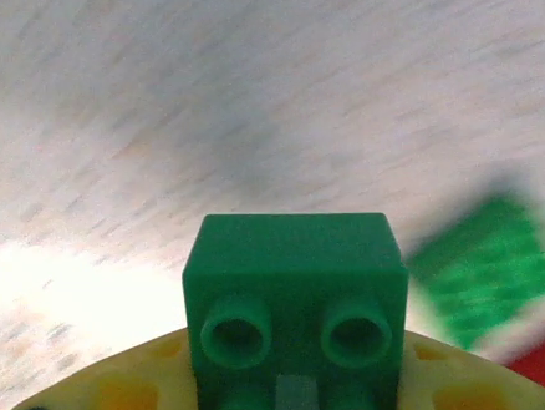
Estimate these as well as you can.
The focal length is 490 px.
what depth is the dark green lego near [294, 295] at 6.7 centimeters.
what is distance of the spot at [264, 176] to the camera 14.8 centimeters.
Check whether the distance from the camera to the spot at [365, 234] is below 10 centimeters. Yes.
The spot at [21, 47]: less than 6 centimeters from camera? No.
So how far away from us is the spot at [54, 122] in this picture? 13.3 centimeters.
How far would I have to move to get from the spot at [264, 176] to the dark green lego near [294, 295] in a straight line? 8.4 centimeters.
